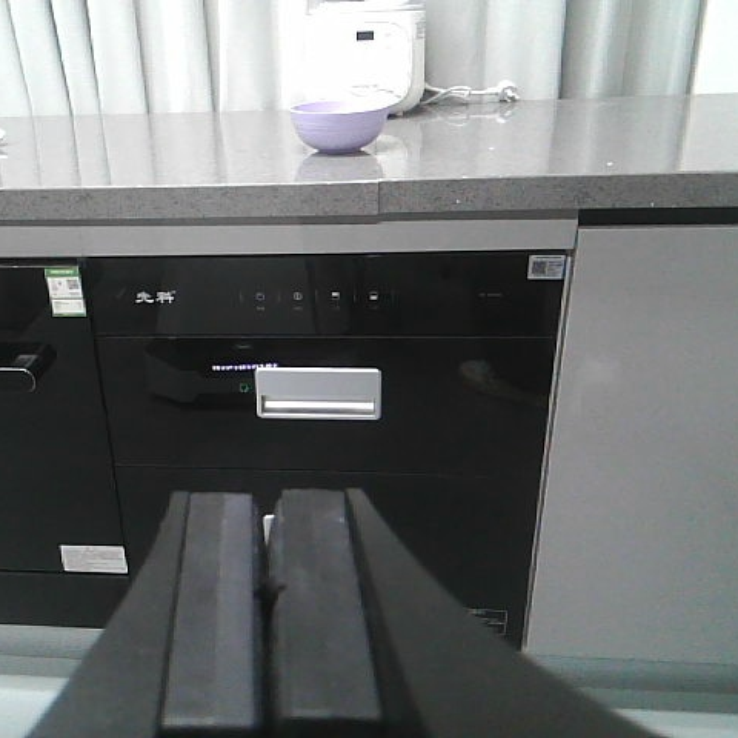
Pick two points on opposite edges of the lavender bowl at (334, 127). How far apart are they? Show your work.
True size ≈ 11.5 cm
Opposite edges: (294, 127), (382, 127)
Size in the image = 382 − 294 = 88 px
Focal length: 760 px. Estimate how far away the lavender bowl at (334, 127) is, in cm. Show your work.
Depth = focal length × true size ÷ size in the image = 760 × 11.5 ÷ 88 = 99.3 cm
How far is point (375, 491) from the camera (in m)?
1.057
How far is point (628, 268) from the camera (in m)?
0.889
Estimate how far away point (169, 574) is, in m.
0.089
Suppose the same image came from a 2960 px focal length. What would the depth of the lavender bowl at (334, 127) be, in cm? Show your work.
Depth = focal length × true size ÷ size in the image = 2960 × 11.5 ÷ 88 = 386.8 cm
